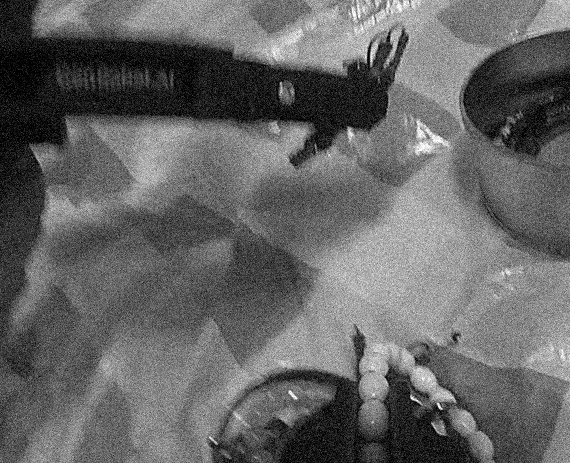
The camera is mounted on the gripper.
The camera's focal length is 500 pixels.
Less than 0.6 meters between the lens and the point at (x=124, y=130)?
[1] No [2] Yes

2

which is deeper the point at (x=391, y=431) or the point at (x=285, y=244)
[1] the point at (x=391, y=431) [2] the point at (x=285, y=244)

2

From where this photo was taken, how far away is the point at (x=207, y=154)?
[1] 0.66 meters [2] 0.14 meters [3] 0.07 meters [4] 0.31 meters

4

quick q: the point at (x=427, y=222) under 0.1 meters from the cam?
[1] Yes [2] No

2

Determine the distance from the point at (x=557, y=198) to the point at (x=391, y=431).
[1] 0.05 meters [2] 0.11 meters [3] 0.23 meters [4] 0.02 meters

2

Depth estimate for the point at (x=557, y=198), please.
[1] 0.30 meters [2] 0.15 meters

2

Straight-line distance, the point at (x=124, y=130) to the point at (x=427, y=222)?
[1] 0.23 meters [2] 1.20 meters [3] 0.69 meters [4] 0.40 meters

1

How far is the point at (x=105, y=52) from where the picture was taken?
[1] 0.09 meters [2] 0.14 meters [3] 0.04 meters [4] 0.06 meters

1

